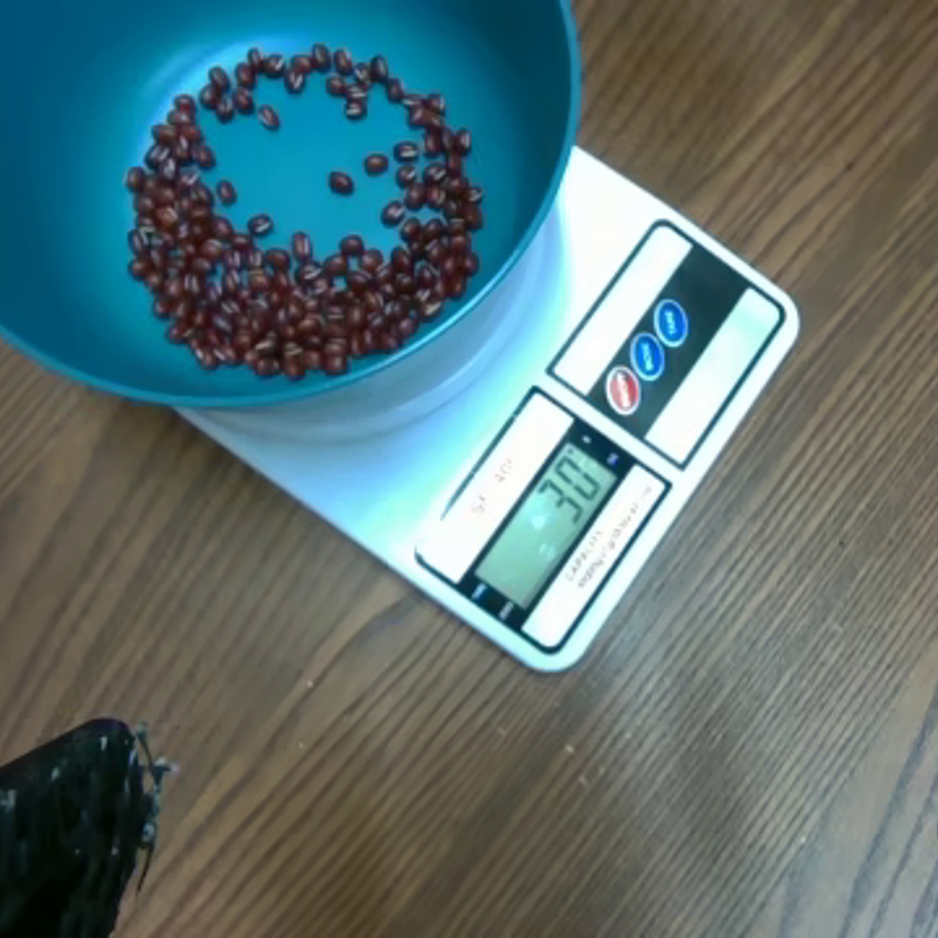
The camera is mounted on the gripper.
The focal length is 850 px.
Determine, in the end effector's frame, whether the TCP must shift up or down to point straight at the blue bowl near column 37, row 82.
up
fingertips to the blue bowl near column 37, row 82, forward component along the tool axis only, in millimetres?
191 mm
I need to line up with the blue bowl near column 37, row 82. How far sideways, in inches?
left: 5.8 in
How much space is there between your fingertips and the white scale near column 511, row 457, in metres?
0.180 m
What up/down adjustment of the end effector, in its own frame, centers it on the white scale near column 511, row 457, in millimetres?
down: 43 mm
